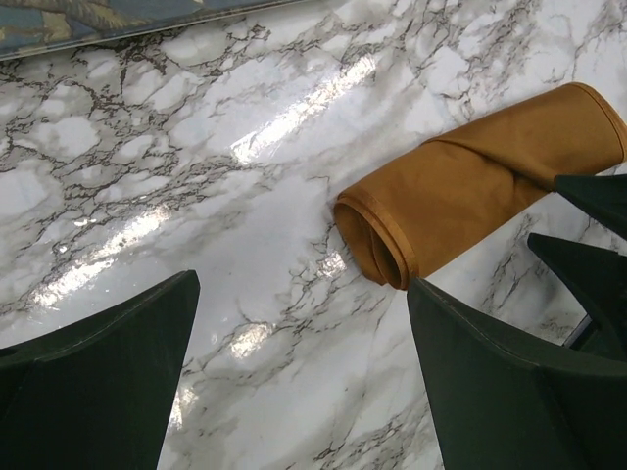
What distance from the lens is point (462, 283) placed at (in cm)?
30.6

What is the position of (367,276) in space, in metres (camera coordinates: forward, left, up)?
(0.267, -0.036, -0.026)

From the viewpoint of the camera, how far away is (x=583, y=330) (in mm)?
353

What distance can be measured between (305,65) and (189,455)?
0.265 m

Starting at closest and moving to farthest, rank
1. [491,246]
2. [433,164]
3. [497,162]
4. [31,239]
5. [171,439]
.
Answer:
[31,239] < [171,439] < [433,164] < [497,162] < [491,246]

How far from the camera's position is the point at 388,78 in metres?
0.283

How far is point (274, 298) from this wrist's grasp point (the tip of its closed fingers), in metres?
0.109

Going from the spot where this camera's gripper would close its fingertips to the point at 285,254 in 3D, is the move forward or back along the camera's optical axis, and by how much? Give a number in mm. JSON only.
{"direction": "forward", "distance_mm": 108}

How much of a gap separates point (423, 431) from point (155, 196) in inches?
10.17

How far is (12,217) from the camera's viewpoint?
20.5 centimetres

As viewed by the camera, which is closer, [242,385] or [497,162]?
[242,385]

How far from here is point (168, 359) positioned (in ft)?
0.406

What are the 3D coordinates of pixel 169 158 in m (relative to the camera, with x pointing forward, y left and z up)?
(0.232, 0.089, 0.050)

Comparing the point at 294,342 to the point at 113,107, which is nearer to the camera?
the point at 113,107

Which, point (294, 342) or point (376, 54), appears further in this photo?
point (376, 54)

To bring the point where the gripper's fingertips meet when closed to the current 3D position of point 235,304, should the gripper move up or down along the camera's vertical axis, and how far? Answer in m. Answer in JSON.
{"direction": "down", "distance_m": 0.022}

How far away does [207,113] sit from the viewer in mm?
240

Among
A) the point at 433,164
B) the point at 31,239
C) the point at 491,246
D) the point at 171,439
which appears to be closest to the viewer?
the point at 31,239

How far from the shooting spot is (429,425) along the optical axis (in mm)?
296

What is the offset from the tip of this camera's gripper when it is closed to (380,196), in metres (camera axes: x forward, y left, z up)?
(0.092, -0.047, 0.046)

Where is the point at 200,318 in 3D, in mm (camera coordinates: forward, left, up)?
(238, 72, -49)

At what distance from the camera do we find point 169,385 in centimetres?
12.5

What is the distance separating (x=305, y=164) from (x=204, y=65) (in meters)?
0.088

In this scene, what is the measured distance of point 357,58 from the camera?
0.900 feet

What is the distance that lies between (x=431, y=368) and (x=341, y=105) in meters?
0.203

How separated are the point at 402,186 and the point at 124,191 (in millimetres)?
171

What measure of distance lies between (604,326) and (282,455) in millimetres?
241
